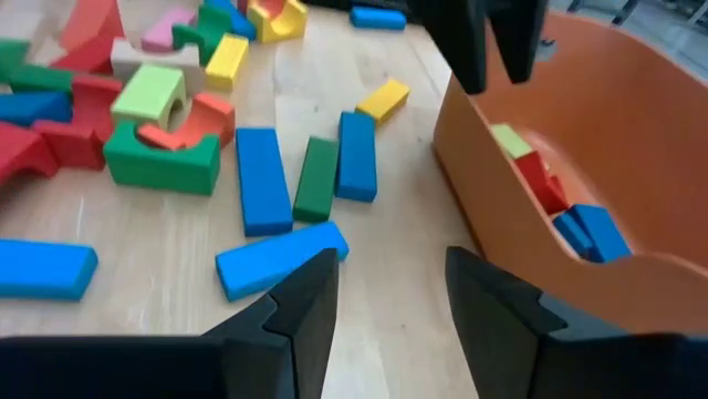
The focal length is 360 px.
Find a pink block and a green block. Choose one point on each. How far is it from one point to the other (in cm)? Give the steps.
Pink block: at (156, 42), depth ≈ 30.7 cm
Green block: at (315, 187), depth ≈ 24.4 cm
Difference in the image plane ≈ 19.3 cm
Depth difference = 30.7 − 24.4 = 6.3 cm
Distance = √(difference in the image plane² + depth difference²) = √(19.3² + 6.3²) = 20.3 cm
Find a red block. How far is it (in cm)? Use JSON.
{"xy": [25, 154], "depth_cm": 19.2}
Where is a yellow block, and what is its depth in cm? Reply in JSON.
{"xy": [229, 55], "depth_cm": 31.8}
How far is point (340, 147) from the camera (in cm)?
28.0
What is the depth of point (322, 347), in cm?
8.5
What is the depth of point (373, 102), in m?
0.331
